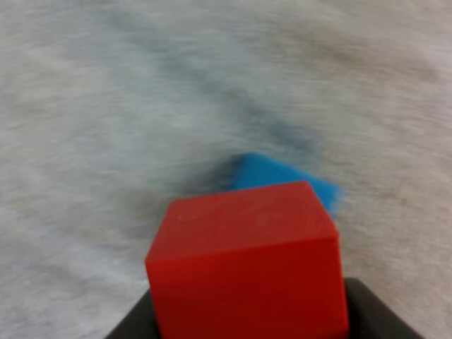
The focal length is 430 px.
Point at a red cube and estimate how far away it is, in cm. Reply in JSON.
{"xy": [248, 261], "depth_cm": 8.2}
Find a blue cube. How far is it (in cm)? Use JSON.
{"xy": [279, 176], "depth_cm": 18.0}
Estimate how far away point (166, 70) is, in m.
0.202
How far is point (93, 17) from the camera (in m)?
0.194
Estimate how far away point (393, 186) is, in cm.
22.8
